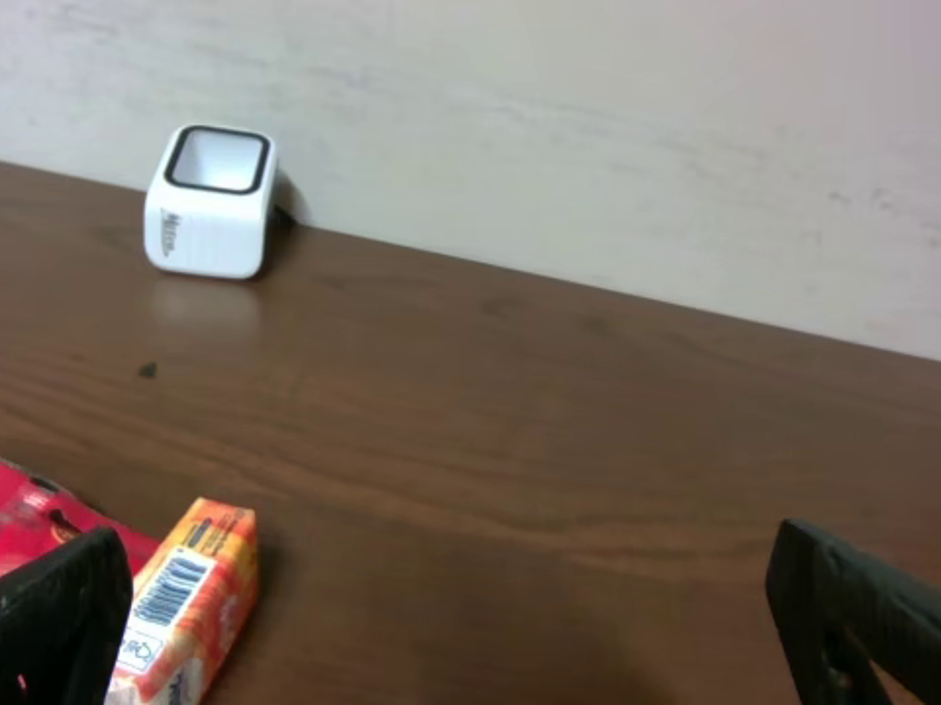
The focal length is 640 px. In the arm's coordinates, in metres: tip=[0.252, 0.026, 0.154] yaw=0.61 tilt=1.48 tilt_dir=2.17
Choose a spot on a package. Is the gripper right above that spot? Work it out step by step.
Package: at (195, 598)
Spot straight below the gripper: below the picture
Offset right in the picture ≈ -0.066 m
Offset up in the picture ≈ 0.075 m
Picture right, in the arm's axes = (cos(yaw), sin(yaw)) = (cos(0.61), sin(0.61)) = (0.820, 0.573)
Picture up, in the arm's axes = (-sin(yaw), cos(yaw)) = (-0.573, 0.820)
Move = offset right * picture right + offset up * picture up = -0.066 * (0.820, 0.573) + 0.075 * (-0.573, 0.820) = (-0.097, 0.024) m
Goal = tip + move = (0.252, 0.026) + (-0.097, 0.024) = (0.155, 0.050) m
Distance to move = sqrt((-0.097)^2 + 0.024^2) = 0.100 m
Lined up (within 0.02 m)? 0.100 >= 0.02, so no
